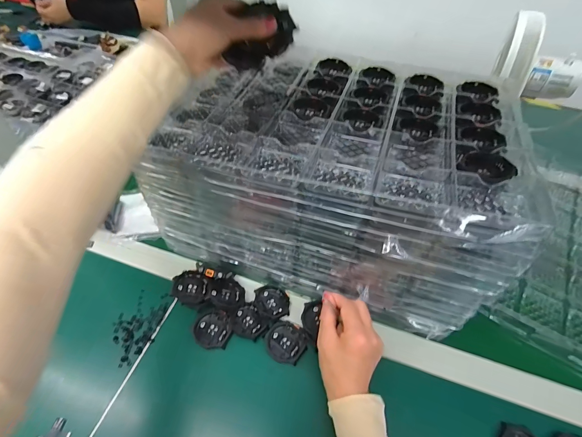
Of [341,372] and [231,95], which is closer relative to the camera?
[341,372]

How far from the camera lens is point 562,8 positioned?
0.884 metres

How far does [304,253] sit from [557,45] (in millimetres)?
1086

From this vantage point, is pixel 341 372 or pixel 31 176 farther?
pixel 341 372

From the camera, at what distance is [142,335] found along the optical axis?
1.342 feet

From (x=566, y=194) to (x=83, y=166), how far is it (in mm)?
794

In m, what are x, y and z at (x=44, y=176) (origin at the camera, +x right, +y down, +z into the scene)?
(-0.184, -0.031, 0.232)

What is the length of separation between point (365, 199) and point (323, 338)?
170 millimetres

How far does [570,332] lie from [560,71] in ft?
2.821

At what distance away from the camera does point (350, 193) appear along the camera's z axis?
304mm

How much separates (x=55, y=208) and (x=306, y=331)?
30.2cm

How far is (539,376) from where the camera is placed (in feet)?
1.830

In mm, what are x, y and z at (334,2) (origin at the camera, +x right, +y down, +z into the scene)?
(136, -675, 973)

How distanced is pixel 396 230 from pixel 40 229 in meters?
0.296

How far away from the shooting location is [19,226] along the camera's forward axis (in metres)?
0.212

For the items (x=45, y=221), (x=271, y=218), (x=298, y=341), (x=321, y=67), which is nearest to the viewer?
(x=45, y=221)

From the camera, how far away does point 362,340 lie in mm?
334

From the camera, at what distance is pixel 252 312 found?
1.408 ft

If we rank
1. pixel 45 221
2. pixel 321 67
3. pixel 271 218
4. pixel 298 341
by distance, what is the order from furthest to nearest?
1. pixel 321 67
2. pixel 298 341
3. pixel 271 218
4. pixel 45 221

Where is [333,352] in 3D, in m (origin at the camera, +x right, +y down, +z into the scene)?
(0.047, 0.148, 0.342)

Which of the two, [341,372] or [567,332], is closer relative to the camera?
[341,372]

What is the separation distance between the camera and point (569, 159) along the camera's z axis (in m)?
0.652

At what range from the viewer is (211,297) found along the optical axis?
1.347 ft
